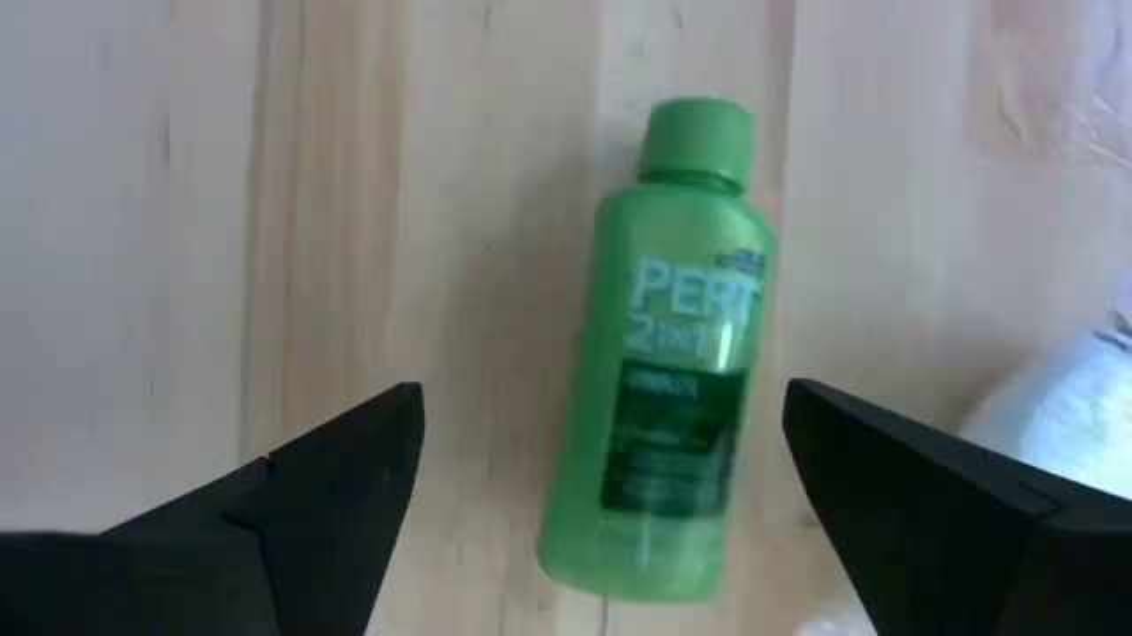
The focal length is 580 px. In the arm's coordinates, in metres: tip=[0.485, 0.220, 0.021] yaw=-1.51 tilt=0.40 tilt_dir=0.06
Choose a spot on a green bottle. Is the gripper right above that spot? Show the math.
Green bottle: pixel (669, 347)
Where the gripper would land: (620, 415)
Offset right in the picture ≈ 0.008 m
Offset up in the picture ≈ 0.014 m
Picture right, in the arm's axes = (cos(yaw), sin(yaw)) = (cos(-1.51), sin(-1.51)) = (0.061, -0.998)
Picture up, in the arm's axes = (-sin(yaw), cos(yaw)) = (0.998, 0.061)
Move = offset right · picture right + offset up · picture up = 0.008 · (0.061, -0.998) + 0.014 · (0.998, 0.061) = (0.014, -0.007) m
New position = tip + move = (0.485, 0.220) + (0.014, -0.007) = (0.499, 0.213) m
Distance to move = √(0.014² + (-0.007)²) = 0.016 m
Lined up (within 0.02 m)? 0.016 < 0.02, so yes
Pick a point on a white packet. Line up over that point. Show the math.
White packet: pixel (1062, 398)
Where the gripper would land: (620, 415)
Offset right in the picture ≈ 0.082 m
Offset up in the picture ≈ 0.004 m
Picture right, in the arm's axes = (cos(yaw), sin(yaw)) = (cos(-1.51), sin(-1.51)) = (0.061, -0.998)
Picture up, in the arm's axes = (-sin(yaw), cos(yaw)) = (0.998, 0.061)
Move = offset right · picture right + offset up · picture up = 0.082 · (0.061, -0.998) + 0.004 · (0.998, 0.061) = (0.009, -0.082) m
New position = tip + move = (0.485, 0.220) + (0.009, -0.082) = (0.494, 0.138) m
Distance to move = √(0.009² + (-0.082)²) = 0.082 m
Already lined up (within 0.02 m)? 0.082 ≥ 0.02, so no
